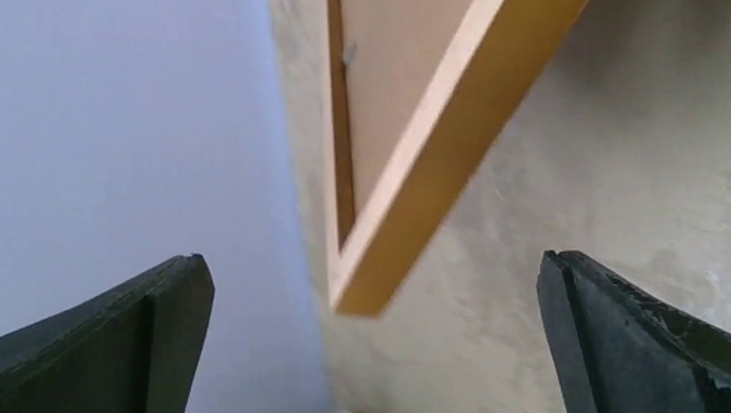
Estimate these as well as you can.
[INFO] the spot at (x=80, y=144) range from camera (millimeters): 530
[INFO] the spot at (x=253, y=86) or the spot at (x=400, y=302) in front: spot at (x=400, y=302)
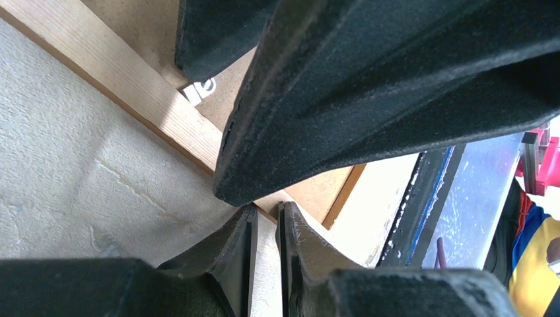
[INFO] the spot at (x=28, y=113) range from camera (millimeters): 88
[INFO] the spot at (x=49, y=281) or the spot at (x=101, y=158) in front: spot at (x=49, y=281)
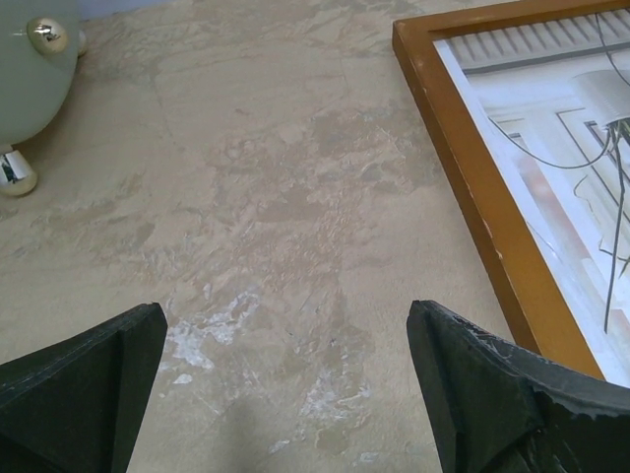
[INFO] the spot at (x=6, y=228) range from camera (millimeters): 258
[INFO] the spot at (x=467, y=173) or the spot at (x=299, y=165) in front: spot at (x=467, y=173)
